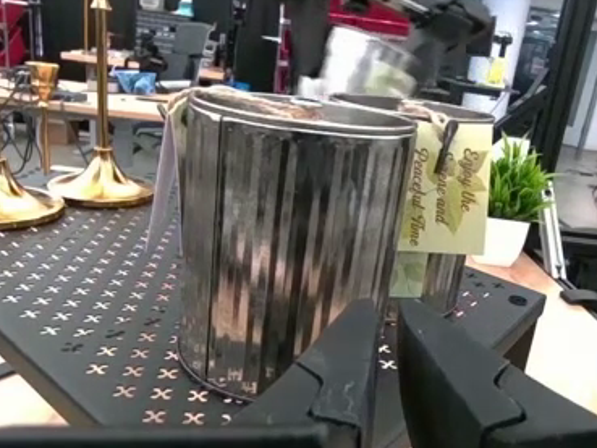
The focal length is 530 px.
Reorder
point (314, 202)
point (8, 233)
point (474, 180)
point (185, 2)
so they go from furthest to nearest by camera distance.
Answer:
point (185, 2) > point (8, 233) > point (474, 180) > point (314, 202)

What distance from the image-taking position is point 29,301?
0.713 feet

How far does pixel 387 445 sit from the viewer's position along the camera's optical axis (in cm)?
15.6

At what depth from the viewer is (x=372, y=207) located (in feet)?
0.487

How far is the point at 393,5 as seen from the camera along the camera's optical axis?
383mm

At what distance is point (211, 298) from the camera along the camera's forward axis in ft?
0.557

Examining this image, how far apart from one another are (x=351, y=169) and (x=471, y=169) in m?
0.082

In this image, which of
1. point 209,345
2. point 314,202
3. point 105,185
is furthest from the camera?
point 105,185

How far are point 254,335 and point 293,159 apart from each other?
58mm

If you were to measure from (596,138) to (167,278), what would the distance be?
446.3 cm

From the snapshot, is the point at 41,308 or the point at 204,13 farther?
the point at 204,13

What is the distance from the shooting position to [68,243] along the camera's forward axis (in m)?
0.276

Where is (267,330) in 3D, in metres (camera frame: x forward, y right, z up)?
(0.161, -0.009, -0.033)

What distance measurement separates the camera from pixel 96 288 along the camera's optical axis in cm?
23.3

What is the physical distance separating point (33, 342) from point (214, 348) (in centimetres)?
6.9

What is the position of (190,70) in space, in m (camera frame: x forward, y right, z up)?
(3.221, -0.641, 0.920)

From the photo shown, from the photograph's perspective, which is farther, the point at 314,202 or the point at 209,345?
the point at 209,345

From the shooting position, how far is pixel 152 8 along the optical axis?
415.7 centimetres

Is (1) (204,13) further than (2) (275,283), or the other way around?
(1) (204,13)

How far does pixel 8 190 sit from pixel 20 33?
4.624 metres

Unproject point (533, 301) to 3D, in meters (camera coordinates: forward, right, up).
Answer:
(0.263, 0.123, -0.041)

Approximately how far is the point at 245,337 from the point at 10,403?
0.272 meters

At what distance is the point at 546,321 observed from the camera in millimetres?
553
